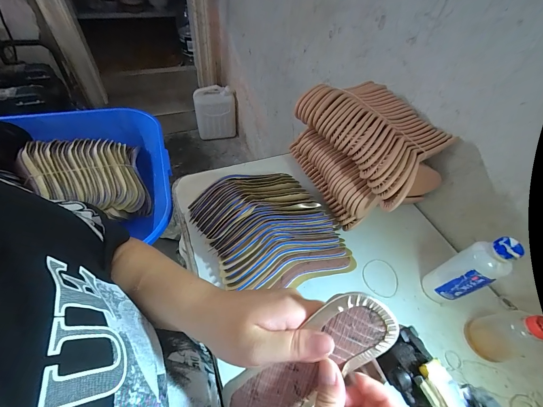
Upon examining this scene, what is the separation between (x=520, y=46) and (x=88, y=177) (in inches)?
34.67

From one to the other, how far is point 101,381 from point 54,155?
2.184 ft

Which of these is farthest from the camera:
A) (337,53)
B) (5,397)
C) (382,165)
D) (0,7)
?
(0,7)

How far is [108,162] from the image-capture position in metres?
0.666

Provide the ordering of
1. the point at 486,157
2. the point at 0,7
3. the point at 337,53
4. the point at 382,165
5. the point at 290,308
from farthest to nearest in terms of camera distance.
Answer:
the point at 0,7, the point at 337,53, the point at 486,157, the point at 382,165, the point at 290,308

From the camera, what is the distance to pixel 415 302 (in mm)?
460

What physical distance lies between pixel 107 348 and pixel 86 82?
1.775m

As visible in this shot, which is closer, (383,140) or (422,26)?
(383,140)

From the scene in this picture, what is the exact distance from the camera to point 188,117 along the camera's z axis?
1.788m

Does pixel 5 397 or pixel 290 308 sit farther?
pixel 290 308

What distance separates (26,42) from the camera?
1229 mm

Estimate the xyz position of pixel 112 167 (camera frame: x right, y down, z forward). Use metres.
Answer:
(-0.418, -0.094, 0.665)

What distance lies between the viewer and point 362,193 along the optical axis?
0.446 metres

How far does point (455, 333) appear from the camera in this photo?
435 millimetres

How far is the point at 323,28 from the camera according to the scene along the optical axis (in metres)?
0.690

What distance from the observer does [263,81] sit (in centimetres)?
124.5

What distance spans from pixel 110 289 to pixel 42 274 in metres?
0.077

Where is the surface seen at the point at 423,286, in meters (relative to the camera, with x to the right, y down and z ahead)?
(0.288, 0.157, 0.478)

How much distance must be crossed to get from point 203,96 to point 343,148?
141.2 cm

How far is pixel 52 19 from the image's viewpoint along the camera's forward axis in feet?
4.128

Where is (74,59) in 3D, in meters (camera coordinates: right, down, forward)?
(-1.079, -0.792, 1.388)

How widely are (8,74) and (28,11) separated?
14.25 inches

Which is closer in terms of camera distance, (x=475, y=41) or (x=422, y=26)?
(x=475, y=41)
